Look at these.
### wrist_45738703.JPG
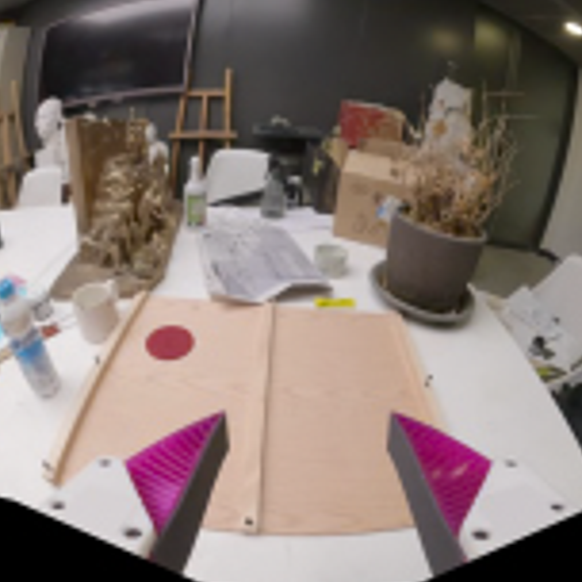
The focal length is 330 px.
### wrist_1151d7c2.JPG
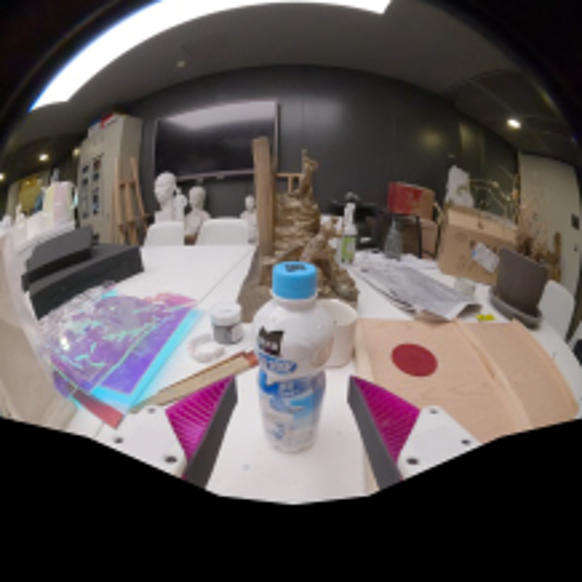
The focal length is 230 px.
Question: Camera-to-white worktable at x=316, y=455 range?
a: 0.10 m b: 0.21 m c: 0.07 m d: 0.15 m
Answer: b: 0.21 m

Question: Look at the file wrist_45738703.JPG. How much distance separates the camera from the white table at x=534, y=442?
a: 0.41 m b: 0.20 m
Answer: a: 0.41 m

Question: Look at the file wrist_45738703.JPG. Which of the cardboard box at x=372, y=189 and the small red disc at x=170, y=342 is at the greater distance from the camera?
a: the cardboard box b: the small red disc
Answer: a: the cardboard box

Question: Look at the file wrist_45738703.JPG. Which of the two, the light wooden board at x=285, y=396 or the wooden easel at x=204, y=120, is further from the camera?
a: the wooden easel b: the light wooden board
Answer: a: the wooden easel

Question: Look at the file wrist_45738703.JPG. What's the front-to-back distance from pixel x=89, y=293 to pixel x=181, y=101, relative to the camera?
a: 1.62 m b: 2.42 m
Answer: a: 1.62 m

